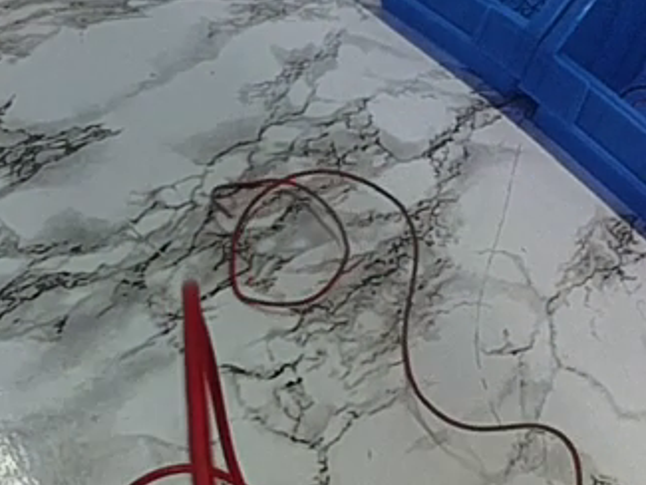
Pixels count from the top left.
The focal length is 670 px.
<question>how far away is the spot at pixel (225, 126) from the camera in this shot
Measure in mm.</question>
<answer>327 millimeters</answer>
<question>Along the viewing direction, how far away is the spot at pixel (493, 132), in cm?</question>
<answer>40.2 centimeters</answer>
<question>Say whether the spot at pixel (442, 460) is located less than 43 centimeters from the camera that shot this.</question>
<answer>yep</answer>
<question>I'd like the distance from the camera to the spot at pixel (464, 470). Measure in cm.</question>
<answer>22.9 centimeters</answer>
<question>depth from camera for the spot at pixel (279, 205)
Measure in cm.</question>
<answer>29.7 centimeters</answer>
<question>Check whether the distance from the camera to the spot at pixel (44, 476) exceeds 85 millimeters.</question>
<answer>yep</answer>
